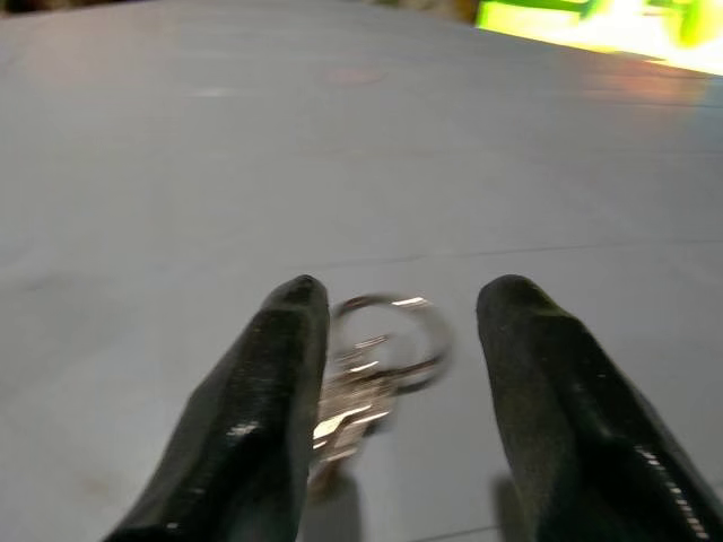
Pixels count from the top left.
Work out how far the spot at (133, 186) is from the camera's viewpoint. Answer in centimeters. Leave out the unit.

20.0

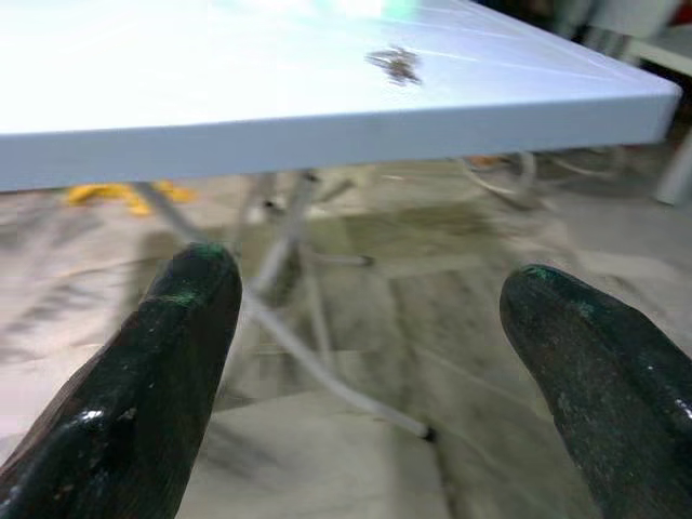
Work out how far the spot at (222, 483) is from the camera's viewpoint. Answer in centimeters. Leave out the unit.

81.7

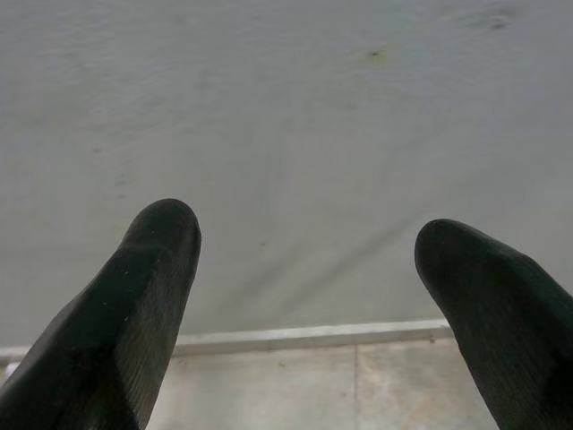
Work out how far the spot at (398, 25) is from the camera's viewpoint. Answer in centimeters. Leave out the unit.

23.3

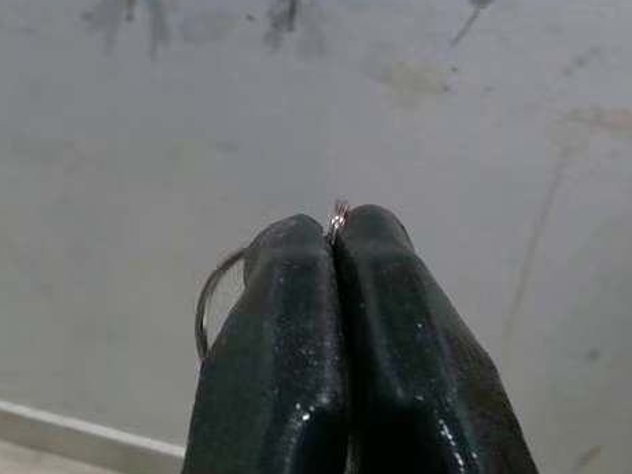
Work out how far the spot at (108, 328) is from the camera's viewpoint. Answer in centimeters. Leave out the unit.

93.8

